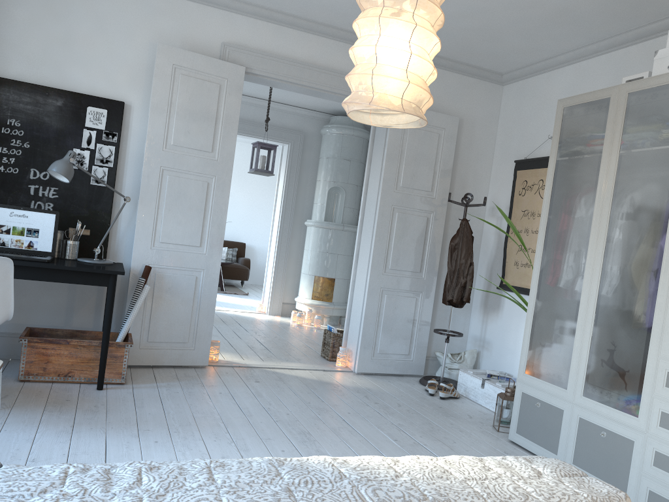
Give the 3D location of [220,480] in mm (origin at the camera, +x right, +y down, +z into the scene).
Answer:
(-232, 447, 1181)

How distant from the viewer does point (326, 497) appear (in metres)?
1.17

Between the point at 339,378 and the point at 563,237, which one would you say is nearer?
the point at 339,378

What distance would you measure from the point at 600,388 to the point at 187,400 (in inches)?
138

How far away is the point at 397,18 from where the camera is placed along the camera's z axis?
6.49 feet

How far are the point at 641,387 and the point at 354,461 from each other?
4.32 m

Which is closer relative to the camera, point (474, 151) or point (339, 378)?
point (339, 378)

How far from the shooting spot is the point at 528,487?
4.53ft

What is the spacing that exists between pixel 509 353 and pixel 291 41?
3.14 m

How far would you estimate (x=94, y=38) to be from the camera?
4.11 metres

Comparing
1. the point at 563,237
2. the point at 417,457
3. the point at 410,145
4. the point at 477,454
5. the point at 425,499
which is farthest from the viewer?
the point at 563,237

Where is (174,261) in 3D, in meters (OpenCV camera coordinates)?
(-1.19, 0.00, 4.32)

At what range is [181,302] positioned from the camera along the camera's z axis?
4371 millimetres

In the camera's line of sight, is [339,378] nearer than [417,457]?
No

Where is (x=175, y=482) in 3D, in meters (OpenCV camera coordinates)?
(-0.32, 0.44, 1.15)

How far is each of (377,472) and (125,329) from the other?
3.02 m

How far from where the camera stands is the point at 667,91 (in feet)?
17.5

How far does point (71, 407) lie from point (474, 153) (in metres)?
3.91

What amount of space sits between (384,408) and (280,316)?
3947 mm

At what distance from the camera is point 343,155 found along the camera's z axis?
7.50 metres

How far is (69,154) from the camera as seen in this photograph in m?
3.69

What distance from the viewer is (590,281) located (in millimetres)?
3219

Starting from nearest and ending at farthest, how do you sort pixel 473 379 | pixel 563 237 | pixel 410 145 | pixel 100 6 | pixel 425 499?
pixel 425 499
pixel 100 6
pixel 473 379
pixel 410 145
pixel 563 237
